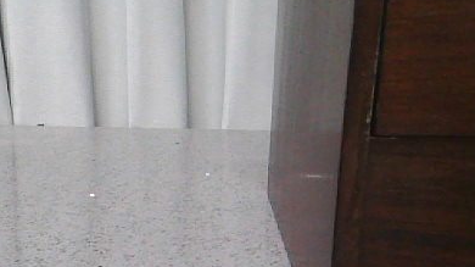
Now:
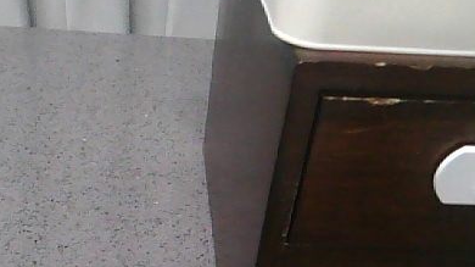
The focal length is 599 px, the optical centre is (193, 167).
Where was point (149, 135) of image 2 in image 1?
[211, 186]
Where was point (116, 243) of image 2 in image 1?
[183, 254]
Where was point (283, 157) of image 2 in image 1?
[359, 22]
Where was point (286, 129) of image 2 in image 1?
out of view
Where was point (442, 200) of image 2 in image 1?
out of view
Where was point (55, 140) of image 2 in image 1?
[118, 190]
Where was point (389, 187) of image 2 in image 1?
[473, 53]
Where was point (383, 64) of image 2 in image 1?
out of view
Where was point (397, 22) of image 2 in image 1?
out of view
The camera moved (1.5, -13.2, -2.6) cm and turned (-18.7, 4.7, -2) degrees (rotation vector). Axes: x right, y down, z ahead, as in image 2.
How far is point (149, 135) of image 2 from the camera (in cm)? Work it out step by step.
In image 1: (211, 186)
Lens distortion: small
With the camera's turn undone = (211, 186) rotated by (18.7, -4.7, 2) degrees = (164, -15)
Disparity in y = -15 − 135 = -150 px
Pixels from centre = -15 − 167 = -182 px
Depth = (focal length × move down − pixels from centre × move ahead) ÷ disparity = (599 × (-13.2) − (-182) × (-2.6)) ÷ (-150) = (-7906.8 − 473.2) ÷ (-150) = -8380 ÷ (-150) = 55.9 cm
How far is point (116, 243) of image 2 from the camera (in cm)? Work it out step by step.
In image 1: (183, 254)
Lens distortion: small
With the camera's turn undone = (183, 254) rotated by (18.7, -4.7, 2) degrees = (133, 55)
Disparity in y = 55 − 243 = -188 px
Pixels from centre = 55 − 167 = -112 px
Depth = (focal length × move down − pixels from centre × move ahead) ÷ disparity = (599 × (-13.2) − (-112) × (-2.6)) ÷ (-188) = (-7906.8 − 291.2) ÷ (-188) = -8198 ÷ (-188) = 43.6 cm
